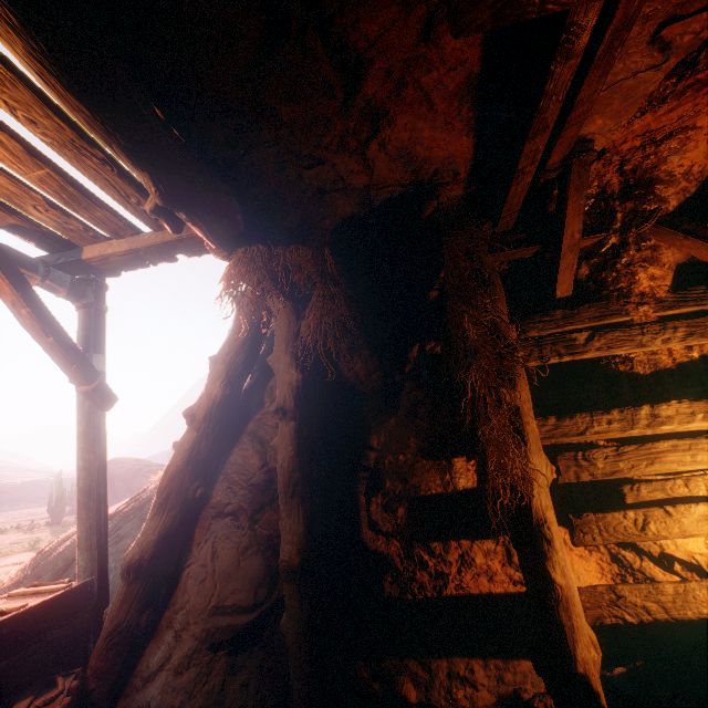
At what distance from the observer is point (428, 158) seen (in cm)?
283

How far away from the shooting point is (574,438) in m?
3.04

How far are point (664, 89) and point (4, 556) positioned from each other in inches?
910

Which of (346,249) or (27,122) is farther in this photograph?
(346,249)

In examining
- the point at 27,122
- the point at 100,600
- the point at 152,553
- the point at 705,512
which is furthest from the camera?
the point at 100,600

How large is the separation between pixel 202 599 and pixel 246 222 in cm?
352

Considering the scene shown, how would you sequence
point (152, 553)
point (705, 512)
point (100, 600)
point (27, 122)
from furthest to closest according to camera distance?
1. point (100, 600)
2. point (152, 553)
3. point (705, 512)
4. point (27, 122)

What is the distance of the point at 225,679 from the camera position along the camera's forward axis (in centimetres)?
297

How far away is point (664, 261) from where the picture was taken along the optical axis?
3156mm

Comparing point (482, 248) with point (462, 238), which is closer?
point (462, 238)

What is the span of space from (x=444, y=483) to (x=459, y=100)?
10.5ft

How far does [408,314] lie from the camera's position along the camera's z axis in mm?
3689

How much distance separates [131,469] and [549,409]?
134 feet

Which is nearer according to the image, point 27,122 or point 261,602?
point 27,122

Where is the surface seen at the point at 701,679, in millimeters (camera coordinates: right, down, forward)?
(2877, 2694, 2928)

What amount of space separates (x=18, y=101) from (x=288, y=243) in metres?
2.00

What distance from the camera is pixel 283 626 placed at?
3.02m

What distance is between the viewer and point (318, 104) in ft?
7.49

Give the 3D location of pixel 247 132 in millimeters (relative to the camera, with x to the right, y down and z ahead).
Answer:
(-724, -1504, 2400)

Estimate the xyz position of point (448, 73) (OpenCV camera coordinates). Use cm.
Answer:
(60, -178, 225)

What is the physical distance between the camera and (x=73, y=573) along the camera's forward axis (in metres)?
5.57

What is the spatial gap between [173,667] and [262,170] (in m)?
4.23

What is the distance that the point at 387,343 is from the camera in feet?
12.1
